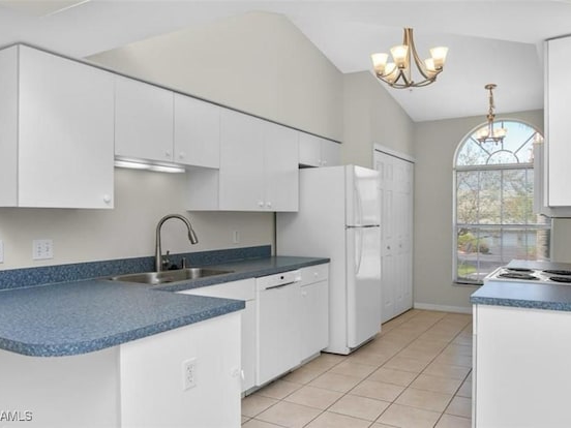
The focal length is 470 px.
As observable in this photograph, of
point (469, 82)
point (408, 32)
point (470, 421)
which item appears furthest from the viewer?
point (469, 82)

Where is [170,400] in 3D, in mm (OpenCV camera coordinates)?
(-432, 699, 1769)

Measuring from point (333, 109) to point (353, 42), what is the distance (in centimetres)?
77

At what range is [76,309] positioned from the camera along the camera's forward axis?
1961mm

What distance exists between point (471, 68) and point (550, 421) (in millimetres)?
3910

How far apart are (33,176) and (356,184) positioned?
2.79 meters

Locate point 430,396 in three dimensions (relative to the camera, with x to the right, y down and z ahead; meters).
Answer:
(1.05, 1.32, 3.38)

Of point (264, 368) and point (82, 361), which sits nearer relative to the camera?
point (82, 361)

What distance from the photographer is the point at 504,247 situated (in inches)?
247

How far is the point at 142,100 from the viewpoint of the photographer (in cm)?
283

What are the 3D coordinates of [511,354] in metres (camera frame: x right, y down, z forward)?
(1.08, 0.67, 2.23)

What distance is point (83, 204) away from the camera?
2.50 meters

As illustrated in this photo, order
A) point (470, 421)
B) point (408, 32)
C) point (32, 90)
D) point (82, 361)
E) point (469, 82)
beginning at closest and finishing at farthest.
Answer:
1. point (82, 361)
2. point (32, 90)
3. point (470, 421)
4. point (408, 32)
5. point (469, 82)

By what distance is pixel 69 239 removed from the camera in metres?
2.75

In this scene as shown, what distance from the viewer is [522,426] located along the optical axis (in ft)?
7.25

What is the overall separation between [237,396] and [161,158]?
155 cm

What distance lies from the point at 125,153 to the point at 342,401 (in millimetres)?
2193

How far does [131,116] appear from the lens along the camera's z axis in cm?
275

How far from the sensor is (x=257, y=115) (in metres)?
3.92

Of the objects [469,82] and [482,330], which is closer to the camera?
[482,330]

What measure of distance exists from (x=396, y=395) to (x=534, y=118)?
4.33 m

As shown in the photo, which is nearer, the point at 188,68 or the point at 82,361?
the point at 82,361

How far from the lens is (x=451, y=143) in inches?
255
